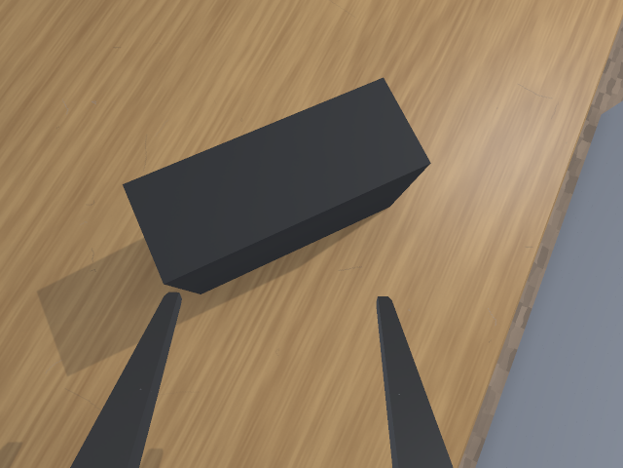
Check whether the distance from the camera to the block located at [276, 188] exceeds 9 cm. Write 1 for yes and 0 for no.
1

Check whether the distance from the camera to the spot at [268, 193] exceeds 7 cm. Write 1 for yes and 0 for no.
1

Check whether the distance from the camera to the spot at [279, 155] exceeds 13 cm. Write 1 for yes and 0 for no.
1

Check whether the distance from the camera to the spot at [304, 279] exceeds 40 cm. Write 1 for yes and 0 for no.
0

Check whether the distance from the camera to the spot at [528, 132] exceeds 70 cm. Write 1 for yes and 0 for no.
0

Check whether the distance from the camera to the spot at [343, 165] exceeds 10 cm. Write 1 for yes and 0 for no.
1

